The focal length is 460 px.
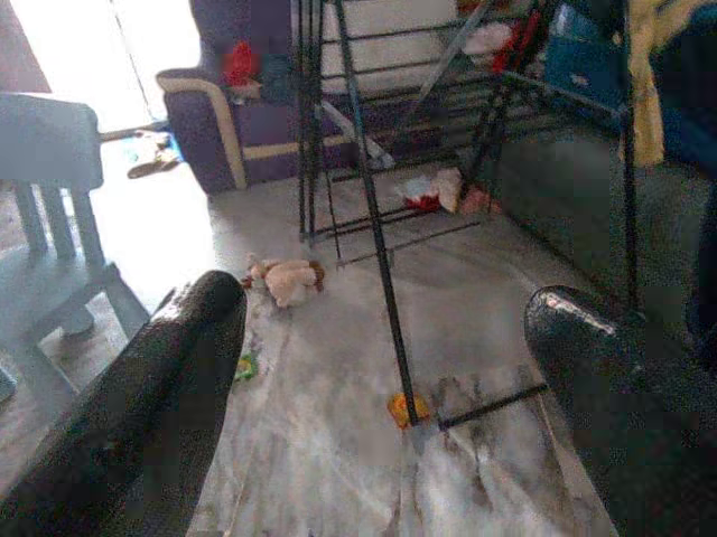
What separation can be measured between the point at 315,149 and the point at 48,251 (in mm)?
625

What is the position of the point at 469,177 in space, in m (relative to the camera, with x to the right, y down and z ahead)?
(0.337, -0.281, 1.386)

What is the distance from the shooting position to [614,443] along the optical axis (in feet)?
0.240

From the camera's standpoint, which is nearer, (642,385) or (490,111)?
(642,385)

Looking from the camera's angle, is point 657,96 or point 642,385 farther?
point 657,96

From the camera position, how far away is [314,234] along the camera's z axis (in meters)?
1.333

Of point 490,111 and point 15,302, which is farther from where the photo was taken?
point 490,111

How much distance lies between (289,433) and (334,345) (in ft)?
0.787

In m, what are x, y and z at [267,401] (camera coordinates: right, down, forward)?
(-0.198, 0.281, 0.947)

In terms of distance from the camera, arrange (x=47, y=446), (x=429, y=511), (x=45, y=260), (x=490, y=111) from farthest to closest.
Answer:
(x=490, y=111)
(x=45, y=260)
(x=429, y=511)
(x=47, y=446)

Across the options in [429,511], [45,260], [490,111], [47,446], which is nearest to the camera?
[47,446]

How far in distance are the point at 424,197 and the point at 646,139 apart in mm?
690

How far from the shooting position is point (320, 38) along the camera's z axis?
2.531 feet

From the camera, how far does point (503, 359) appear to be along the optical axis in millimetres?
1001

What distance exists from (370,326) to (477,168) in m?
0.613

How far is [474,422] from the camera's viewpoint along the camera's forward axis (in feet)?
2.889

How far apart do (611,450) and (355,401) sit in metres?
0.898

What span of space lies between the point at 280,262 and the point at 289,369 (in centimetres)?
33.7

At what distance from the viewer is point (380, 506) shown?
0.769 metres

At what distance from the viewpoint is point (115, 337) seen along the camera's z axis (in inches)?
43.94

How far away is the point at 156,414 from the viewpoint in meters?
0.061

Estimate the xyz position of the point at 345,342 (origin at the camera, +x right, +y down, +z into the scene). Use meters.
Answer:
(-0.036, 0.177, 1.064)

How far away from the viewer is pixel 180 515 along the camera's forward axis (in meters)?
0.071
